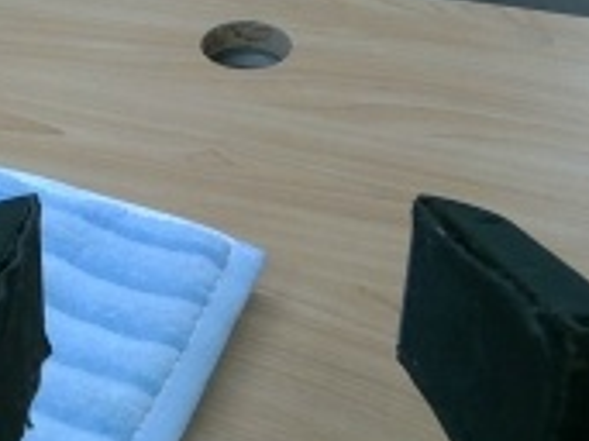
In this image, the depth of the point at x=432, y=215 is roughly 99 mm.
The point at x=5, y=74 lies at roughly 376 mm from the camera.
From the viewpoint of this photo, the point at x=32, y=187 is 276 mm away.
In this image, the depth of the point at x=363, y=304 is roughly 286 mm.
